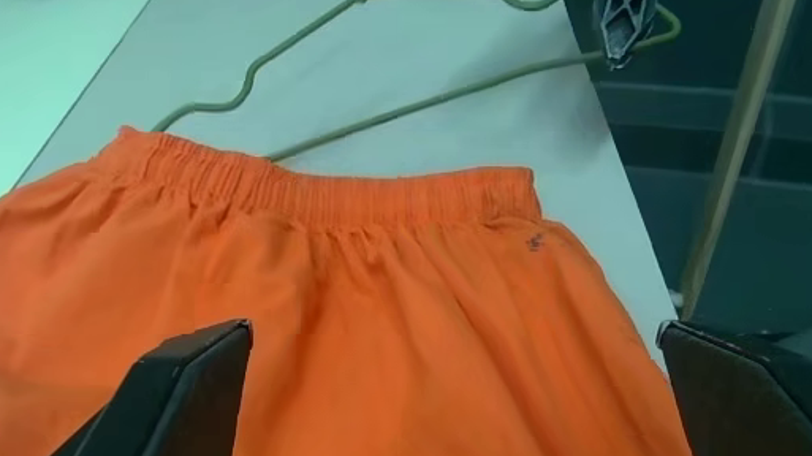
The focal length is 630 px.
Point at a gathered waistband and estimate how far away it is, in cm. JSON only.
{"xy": [244, 182], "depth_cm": 31.5}
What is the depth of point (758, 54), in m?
0.731
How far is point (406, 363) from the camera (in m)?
0.235
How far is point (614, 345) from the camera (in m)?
0.219
